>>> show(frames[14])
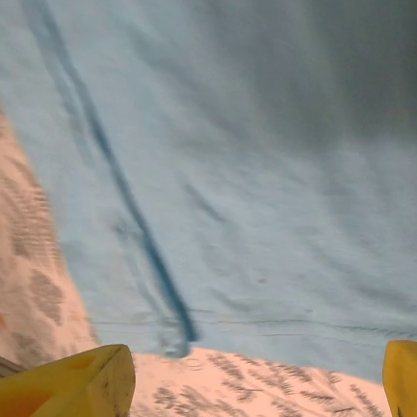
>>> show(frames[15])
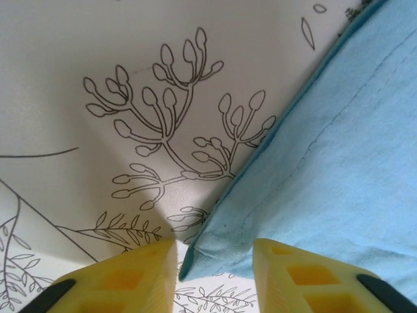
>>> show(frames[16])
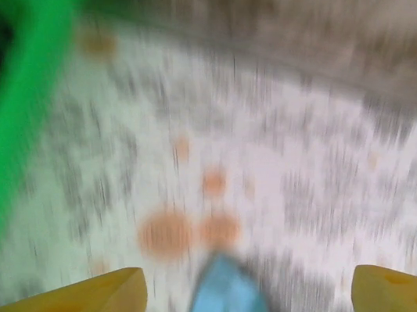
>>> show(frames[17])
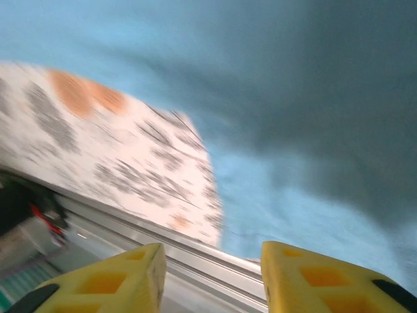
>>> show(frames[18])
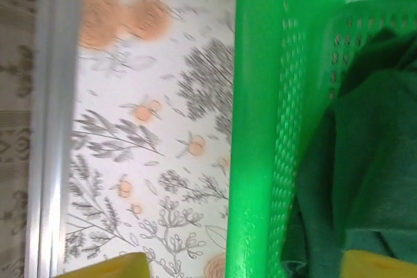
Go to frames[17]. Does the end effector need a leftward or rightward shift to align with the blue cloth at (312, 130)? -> right
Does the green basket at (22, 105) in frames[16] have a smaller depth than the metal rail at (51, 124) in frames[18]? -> Yep
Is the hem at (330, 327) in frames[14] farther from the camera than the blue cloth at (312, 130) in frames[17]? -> Yep
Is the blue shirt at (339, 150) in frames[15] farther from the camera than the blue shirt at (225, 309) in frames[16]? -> Nope
